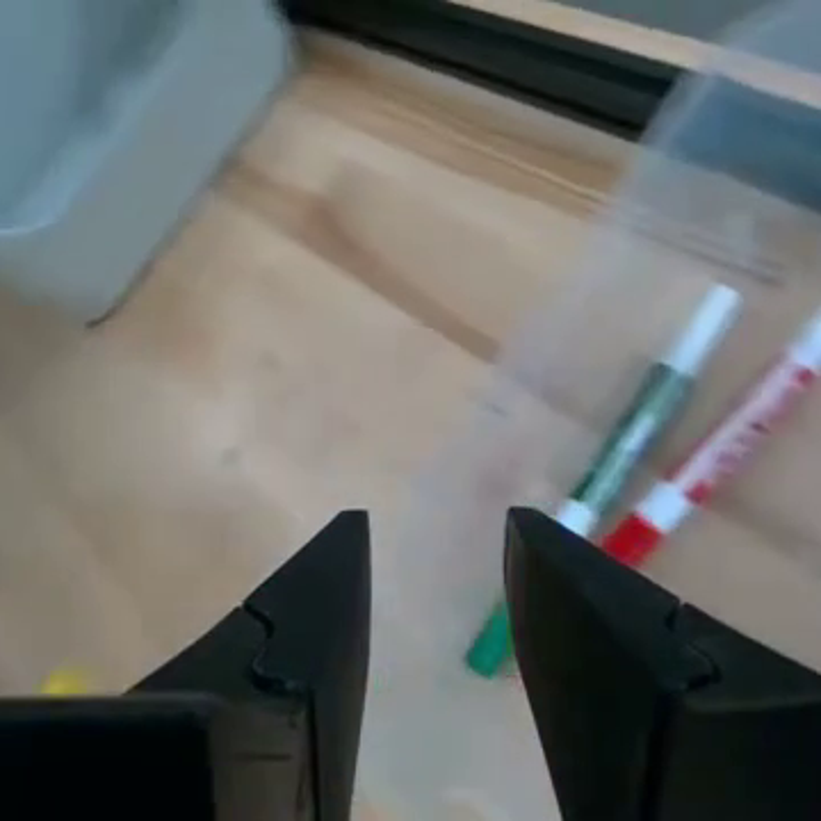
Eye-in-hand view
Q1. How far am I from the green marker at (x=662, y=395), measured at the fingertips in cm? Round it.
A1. 13 cm

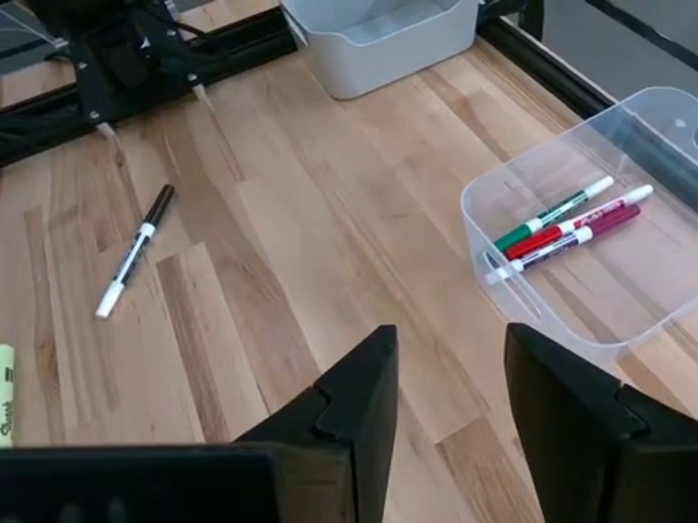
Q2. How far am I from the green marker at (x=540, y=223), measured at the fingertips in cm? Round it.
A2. 28 cm

